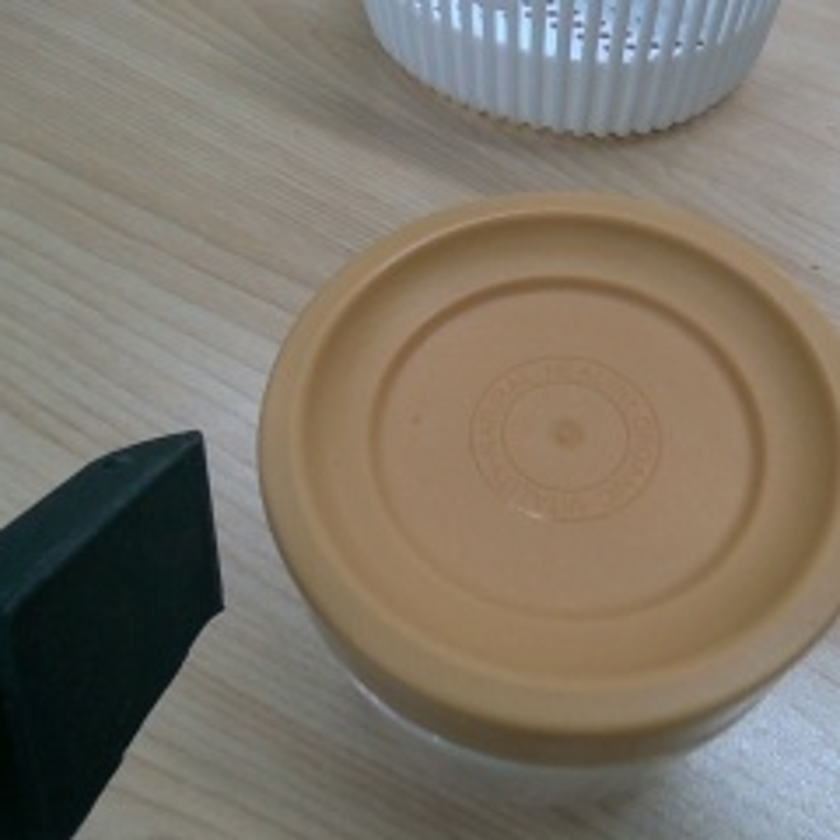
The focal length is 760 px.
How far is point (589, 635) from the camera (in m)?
0.09
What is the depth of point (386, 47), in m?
0.27
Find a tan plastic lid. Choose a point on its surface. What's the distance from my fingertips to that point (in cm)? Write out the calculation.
Where the fingertips would meet: at (562, 463), depth ≈ 11.2 cm
Tan plastic lid: at (572, 477), depth ≈ 9.9 cm
Ahead = object depth - fingertip depth = 9.9 - 11.2 = -1.3 cm
Right of the fingertips ≈ 0.0 cm
Down from the fingertips ≈ 0.1 cm
Straight-line distance = √(ahead² + right² + down²) = √((-1.3)² + 0.0² + 0.1²) = 1.3 cm
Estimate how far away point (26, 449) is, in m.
0.19
